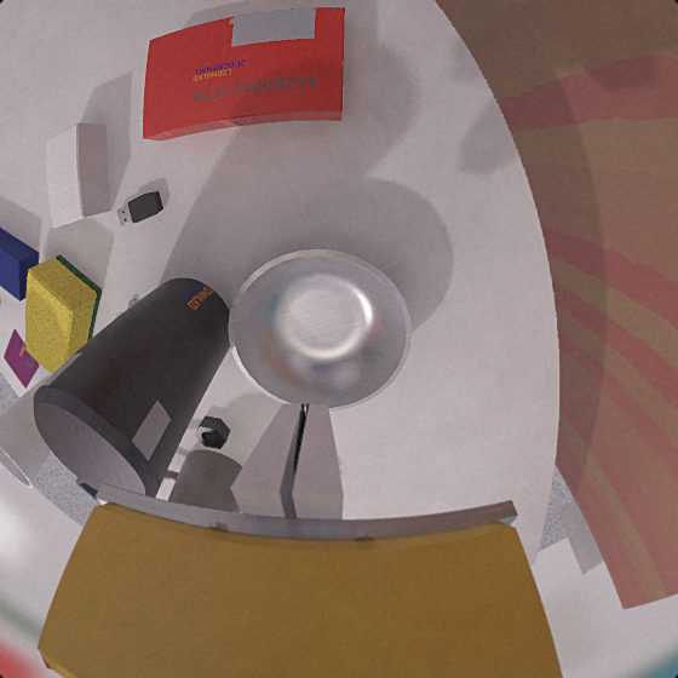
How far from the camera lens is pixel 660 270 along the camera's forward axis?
0.20 m

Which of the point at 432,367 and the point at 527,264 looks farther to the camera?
the point at 432,367

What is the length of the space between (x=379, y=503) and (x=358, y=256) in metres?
0.27

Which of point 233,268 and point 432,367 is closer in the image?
point 233,268

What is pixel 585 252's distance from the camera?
1.150 ft

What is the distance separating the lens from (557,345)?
0.653 ft

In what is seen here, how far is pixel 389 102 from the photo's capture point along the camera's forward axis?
0.404ft

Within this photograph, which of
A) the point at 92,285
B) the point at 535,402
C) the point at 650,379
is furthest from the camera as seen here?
the point at 650,379

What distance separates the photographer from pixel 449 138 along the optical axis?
13.2 cm

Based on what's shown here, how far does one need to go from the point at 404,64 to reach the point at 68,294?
0.26 meters

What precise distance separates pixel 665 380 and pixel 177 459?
640 millimetres

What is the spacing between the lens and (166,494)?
306 millimetres

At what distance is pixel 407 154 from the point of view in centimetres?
13.8

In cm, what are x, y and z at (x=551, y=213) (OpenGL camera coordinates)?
(37.4, 22.1, -39.6)

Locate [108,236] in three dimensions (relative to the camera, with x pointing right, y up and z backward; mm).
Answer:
(-159, 71, -153)

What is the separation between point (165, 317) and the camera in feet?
0.41

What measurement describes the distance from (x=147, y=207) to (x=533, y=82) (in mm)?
484
